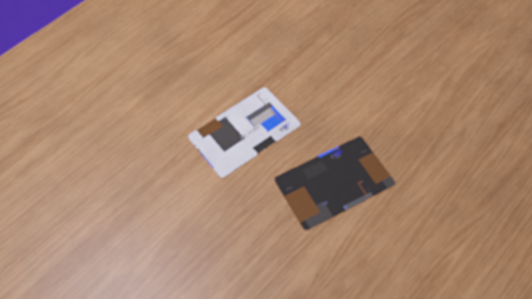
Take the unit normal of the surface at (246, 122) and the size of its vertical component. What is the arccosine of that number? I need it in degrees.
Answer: 0
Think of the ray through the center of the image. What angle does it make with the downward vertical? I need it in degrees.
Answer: 31
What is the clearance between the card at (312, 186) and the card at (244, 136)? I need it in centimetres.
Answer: 3
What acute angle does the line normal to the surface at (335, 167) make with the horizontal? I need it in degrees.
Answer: 90
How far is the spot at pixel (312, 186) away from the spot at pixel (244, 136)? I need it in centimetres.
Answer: 8
